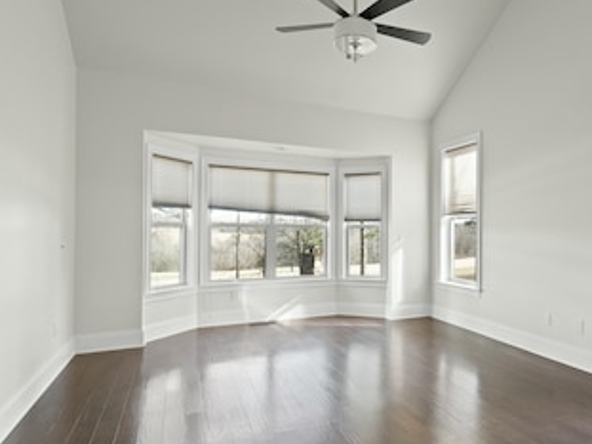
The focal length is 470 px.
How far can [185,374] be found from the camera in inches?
175

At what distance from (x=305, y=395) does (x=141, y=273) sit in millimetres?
2577

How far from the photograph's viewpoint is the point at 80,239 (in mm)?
5340

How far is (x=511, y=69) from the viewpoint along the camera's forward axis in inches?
185

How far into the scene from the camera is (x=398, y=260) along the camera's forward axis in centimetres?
630

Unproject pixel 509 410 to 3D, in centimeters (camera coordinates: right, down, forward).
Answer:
(151, 133, 308)

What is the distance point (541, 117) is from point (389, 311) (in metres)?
3.25

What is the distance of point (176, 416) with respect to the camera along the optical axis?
3.50 m

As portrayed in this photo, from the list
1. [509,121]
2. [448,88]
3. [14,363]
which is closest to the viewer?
[14,363]

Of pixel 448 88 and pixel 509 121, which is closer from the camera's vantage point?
pixel 509 121

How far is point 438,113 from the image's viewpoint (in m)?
6.16

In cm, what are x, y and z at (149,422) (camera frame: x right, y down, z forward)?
(-89, 131, 343)

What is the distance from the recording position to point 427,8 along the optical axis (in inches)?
180

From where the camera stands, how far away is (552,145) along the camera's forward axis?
4092 millimetres

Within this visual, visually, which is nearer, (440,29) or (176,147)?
(440,29)

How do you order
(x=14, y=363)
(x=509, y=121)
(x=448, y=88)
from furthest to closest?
(x=448, y=88) → (x=509, y=121) → (x=14, y=363)

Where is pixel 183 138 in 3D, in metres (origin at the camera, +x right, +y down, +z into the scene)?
(-1.19, -0.97, 5.85)

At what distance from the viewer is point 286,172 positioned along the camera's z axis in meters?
6.70

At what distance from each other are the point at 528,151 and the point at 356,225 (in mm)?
2829

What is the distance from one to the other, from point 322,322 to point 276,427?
3179mm

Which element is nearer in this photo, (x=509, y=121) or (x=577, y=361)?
(x=577, y=361)

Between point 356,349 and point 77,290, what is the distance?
2.83 metres

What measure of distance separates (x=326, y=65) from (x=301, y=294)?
10.1 ft
